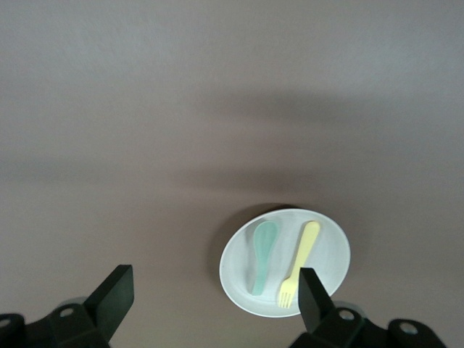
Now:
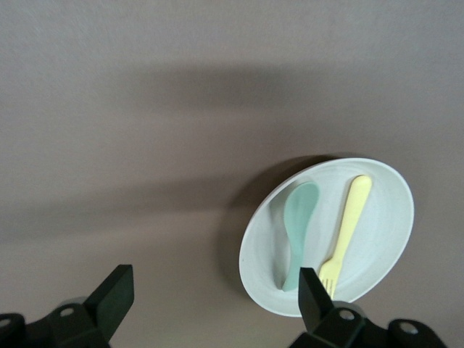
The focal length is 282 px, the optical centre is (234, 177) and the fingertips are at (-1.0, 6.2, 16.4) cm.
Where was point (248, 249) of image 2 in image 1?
[227, 259]
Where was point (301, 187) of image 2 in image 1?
[266, 223]
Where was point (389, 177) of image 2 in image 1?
[332, 226]
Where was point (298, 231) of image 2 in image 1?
[263, 253]
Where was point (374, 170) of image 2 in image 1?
[322, 219]
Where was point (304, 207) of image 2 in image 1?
[269, 237]
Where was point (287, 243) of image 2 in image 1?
[256, 261]
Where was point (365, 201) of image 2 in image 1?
[315, 239]
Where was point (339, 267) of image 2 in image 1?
[295, 285]
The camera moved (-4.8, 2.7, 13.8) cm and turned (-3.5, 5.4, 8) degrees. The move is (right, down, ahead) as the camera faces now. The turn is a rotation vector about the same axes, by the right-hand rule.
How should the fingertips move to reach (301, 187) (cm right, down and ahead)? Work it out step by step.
Same point in image 1: (266, 223)
Lens distortion: small
Corrected for the turn = (266, 223) rotated by (3.5, -5.4, -8) degrees = (244, 202)
Shift in x = 244 - 301 = -57 px
Pixels from centre = 244 - 234 = 10 px
Depth = (focal length × move right - pixels from centre × move ahead) / shift = (282 × (-4.8) - 10 × 13.8) / (-57) = (-1353.6 - 138) / (-57) = -1491.6 / (-57) = 26.2 cm
Right of the camera = (x - centre x) × depth / focal length = (301 - 234) × 26.2 / 282 = 6.2 cm
Down from the camera = (y - centre y) × depth / focal length = (187 - 177) × 26.2 / 282 = 0.9 cm
Offset = (right, down, depth) - fingertips = (6.2, 0.9, 26.2) - (-1.0, 6.2, 16.4) = (7.2, -5.3, 9.8) cm
Would the fingertips close on that exact spot? no
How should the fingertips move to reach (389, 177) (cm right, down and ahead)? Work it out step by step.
Same point in image 1: (332, 226)
Lens distortion: small
Corrected for the turn = (332, 226) rotated by (3.5, -5.4, -8) degrees = (307, 196)
Shift in x = 307 - 389 = -82 px
Pixels from centre = 307 - 234 = 73 px
Depth = (focal length × move right - pixels from centre × move ahead) / shift = (282 × (-4.8) - 73 × 13.8) / (-82) = (-1353.6 - 1007.4) / (-82) = -2361 / (-82) = 28.8 cm
Right of the camera ≈ 16.0 cm
Down from the camera ≈ 0.0 cm
Offset = (right, down, depth) - fingertips = (16.0, 0.0, 28.8) - (-1.0, 6.2, 16.4) = (17.0, -6.2, 12.4) cm
Would the fingertips close on that exact spot? no
